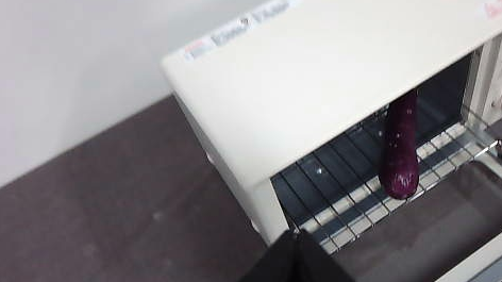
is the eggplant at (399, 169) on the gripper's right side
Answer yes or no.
yes

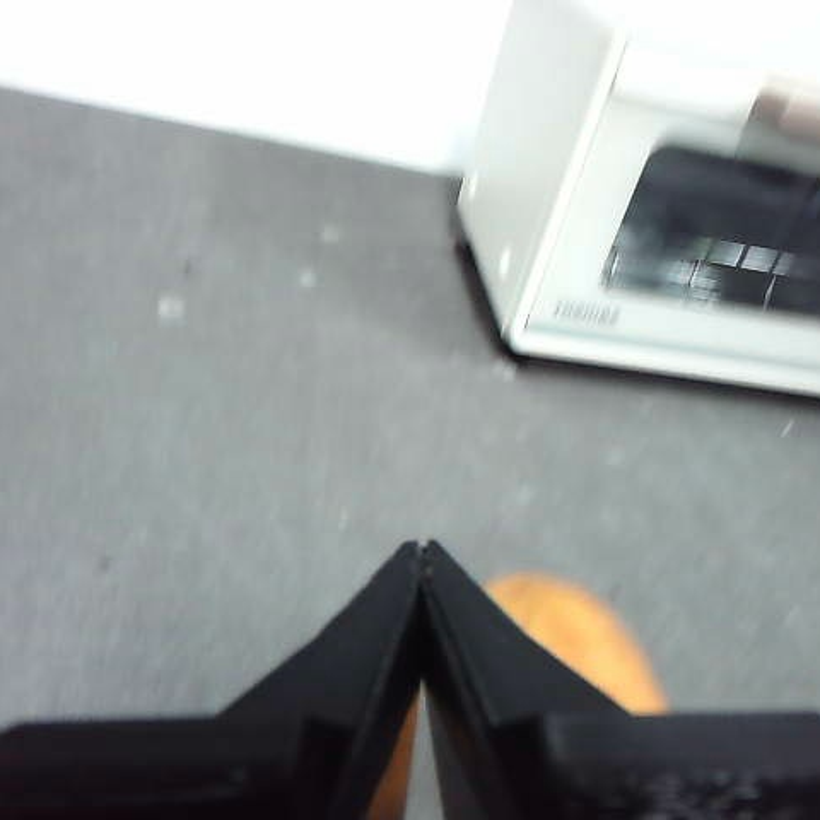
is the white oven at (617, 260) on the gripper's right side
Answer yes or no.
yes

